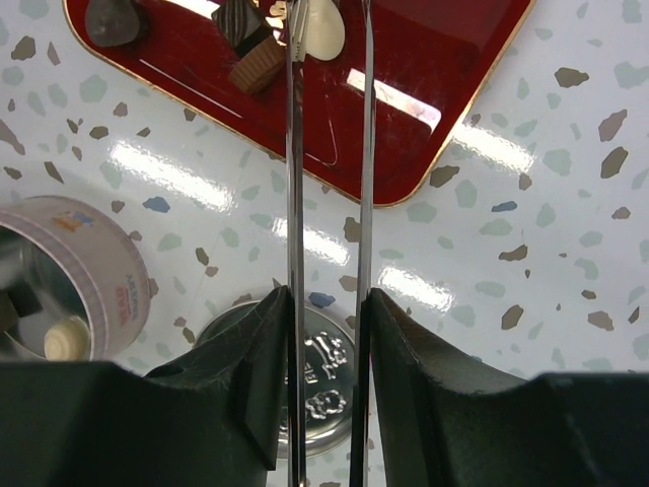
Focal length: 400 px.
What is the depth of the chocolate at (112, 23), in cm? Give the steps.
True size ≈ 3.4 cm
Opposite edges: (85, 23), (147, 23)
Apparent size = 147 - 85 = 62 px
Distance = focal length × true size / apparent size = 400 × 3.4 / 62 = 21.9 cm
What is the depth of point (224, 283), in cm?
29.4
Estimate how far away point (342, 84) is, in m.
0.247
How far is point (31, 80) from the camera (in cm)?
26.5
